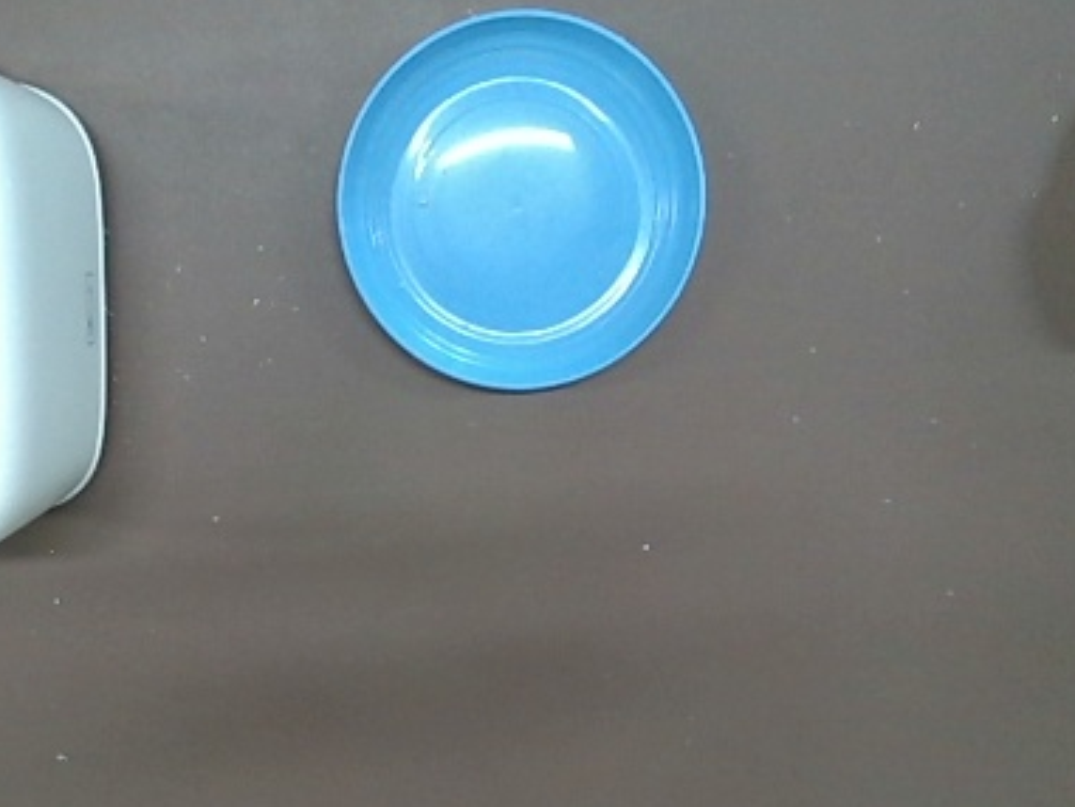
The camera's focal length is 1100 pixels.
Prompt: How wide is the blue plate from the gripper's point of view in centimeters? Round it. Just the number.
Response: 20

